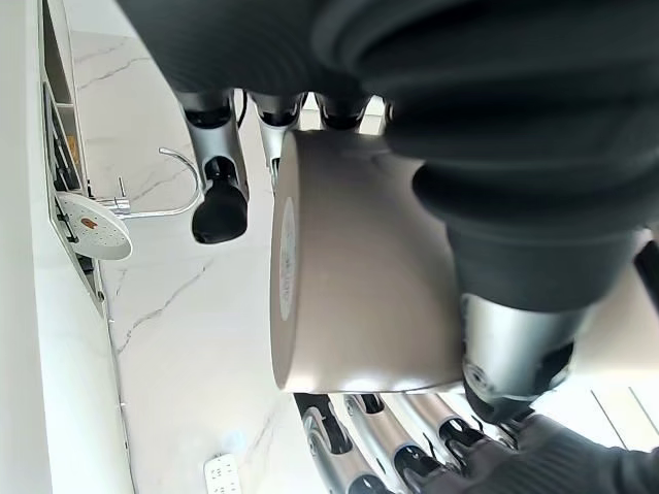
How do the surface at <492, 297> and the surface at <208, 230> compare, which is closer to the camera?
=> surface at <492, 297>
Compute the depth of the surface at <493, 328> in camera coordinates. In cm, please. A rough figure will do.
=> 7
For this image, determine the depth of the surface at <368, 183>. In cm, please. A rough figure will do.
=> 9
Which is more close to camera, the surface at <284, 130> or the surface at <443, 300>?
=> surface at <443, 300>
